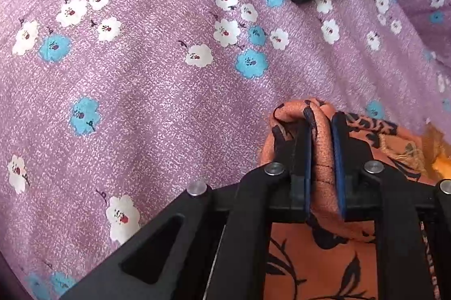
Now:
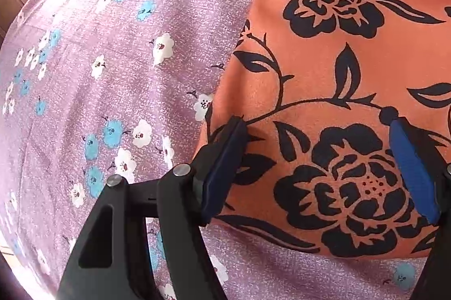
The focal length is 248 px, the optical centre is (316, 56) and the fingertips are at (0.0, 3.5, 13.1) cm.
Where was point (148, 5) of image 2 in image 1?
[89, 108]
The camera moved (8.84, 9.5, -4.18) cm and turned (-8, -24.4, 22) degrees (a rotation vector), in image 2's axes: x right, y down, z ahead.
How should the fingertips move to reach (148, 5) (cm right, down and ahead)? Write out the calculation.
Same point in image 1: (89, 108)
Lens distortion: noticeable, but triangulation still works here
Corrected for the turn = (89, 108) rotated by (8, 24.4, -22) degrees = (257, 110)
Parallax in x = 257 - 148 = 109 px
Pixels from centre = 257 - 316 = -59 px
Depth = (focal length · move right - pixels from centre · move ahead) / parallax = (248 · 8.84 - (-59) · (-4.18)) / 109 = (2192.32 - 246.62) / 109 = 1945.7 / 109 = 17.9 cm
Right of the camera ≈ -14.8 cm
Down from the camera ≈ -4.5 cm
Offset = (right, down, depth) - fingertips = (-14.8, -4.5, 17.9) - (0.0, 3.5, 13.1) = (-14.8, -8.0, 4.8) cm
Between the fingers? no
